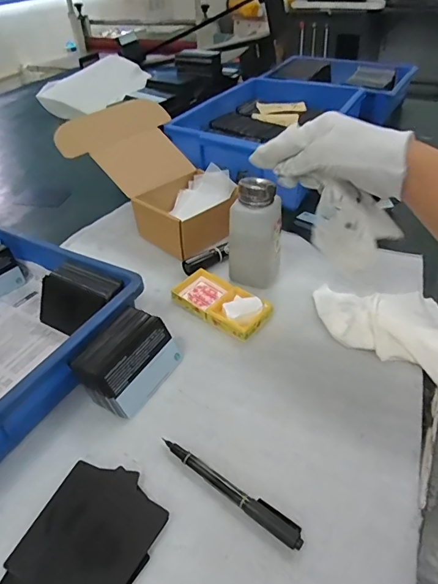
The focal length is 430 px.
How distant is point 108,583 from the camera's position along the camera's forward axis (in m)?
0.287

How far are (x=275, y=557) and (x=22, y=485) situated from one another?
0.667ft

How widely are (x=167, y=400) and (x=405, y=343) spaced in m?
0.239

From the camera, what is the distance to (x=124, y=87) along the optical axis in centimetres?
102.5

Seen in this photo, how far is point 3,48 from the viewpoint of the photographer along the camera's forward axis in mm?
1888

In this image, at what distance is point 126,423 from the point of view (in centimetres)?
38.2

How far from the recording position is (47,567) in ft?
0.967

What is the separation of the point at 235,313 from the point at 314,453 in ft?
0.539

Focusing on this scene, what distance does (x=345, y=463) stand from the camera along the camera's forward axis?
13.63 inches

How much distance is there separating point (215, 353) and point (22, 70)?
2095 mm

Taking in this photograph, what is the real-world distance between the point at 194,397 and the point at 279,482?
0.350 ft

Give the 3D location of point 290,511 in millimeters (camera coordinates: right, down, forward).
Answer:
(53, 164, 319)

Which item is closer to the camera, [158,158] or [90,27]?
[158,158]

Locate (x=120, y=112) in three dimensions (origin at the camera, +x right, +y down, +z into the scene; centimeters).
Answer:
(-14.5, -26.3, 63.0)

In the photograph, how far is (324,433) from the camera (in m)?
0.367

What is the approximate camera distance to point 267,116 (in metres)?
0.823

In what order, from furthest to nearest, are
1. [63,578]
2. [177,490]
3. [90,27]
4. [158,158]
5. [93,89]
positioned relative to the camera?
1. [90,27]
2. [93,89]
3. [158,158]
4. [177,490]
5. [63,578]

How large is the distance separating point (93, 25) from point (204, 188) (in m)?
2.079

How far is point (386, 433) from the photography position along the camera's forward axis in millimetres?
365

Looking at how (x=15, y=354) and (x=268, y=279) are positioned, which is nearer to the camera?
(x=15, y=354)

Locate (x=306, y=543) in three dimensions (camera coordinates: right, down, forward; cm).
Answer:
(6.2, 17.8, 30.3)

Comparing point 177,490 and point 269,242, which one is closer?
point 177,490

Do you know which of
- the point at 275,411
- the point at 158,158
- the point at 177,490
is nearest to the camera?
the point at 177,490
